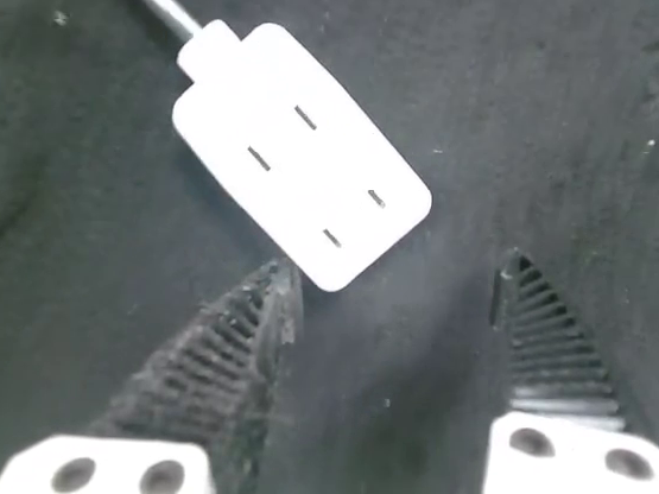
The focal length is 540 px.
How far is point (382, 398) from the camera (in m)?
0.14
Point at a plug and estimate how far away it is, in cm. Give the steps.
Location: (277, 131)
Edge pixels: (195, 35), (383, 253)
Apparent span = sqrt((383 - 195)^2 + (253 - 35)^2) = 288 px
True span ≈ 5.8 cm
Distance = focal length * true span / apparent span = 540 * 5.8 / 288 = 10.9 cm
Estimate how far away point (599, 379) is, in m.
0.09
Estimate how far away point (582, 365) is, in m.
0.09
